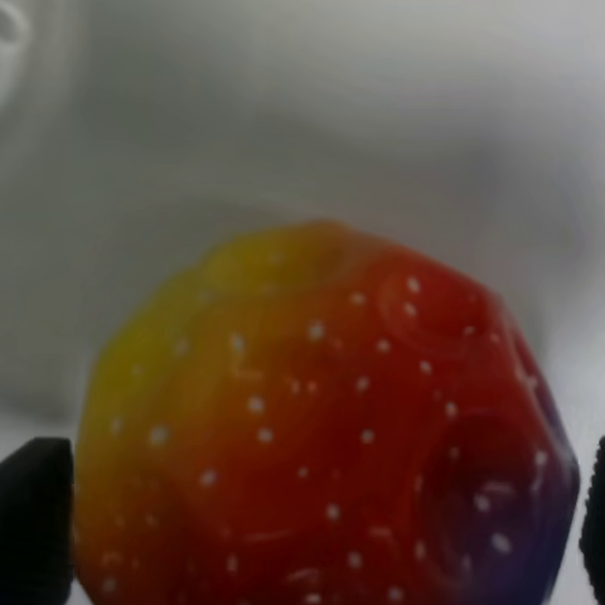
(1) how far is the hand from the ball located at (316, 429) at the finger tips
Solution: 4.3 centimeters
